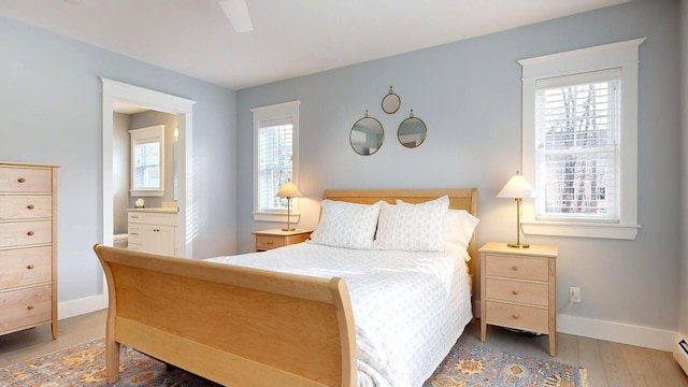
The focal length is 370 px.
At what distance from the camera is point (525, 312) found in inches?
103

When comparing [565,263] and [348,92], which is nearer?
[565,263]

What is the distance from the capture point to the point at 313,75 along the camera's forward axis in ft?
14.2

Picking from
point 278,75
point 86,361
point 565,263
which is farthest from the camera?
point 278,75

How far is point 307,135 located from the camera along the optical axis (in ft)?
14.4

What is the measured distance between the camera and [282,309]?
4.81 feet

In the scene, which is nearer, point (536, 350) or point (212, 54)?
point (536, 350)

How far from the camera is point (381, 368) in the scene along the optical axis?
1422 millimetres

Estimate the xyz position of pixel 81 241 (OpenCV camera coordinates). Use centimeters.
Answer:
(-245, 45, 347)

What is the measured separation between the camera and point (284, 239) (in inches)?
152

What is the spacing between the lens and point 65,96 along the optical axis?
3.36 meters

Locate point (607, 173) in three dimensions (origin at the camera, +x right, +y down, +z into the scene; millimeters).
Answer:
(2012, -152, 2840)

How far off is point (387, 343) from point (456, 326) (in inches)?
43.4

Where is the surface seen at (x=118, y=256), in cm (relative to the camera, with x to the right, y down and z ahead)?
(-124, 35, 205)

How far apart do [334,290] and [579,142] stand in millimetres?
2643

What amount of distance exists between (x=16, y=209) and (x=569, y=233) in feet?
13.6

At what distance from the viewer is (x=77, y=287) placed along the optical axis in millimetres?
3457

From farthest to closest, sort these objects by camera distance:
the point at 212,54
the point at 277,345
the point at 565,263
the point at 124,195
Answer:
the point at 124,195 → the point at 212,54 → the point at 565,263 → the point at 277,345

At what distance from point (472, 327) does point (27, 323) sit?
3405 millimetres

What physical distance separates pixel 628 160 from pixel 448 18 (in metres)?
1.71

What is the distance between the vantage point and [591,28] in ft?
9.40

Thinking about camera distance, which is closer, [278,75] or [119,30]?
[119,30]

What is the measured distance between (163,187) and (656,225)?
19.5 ft
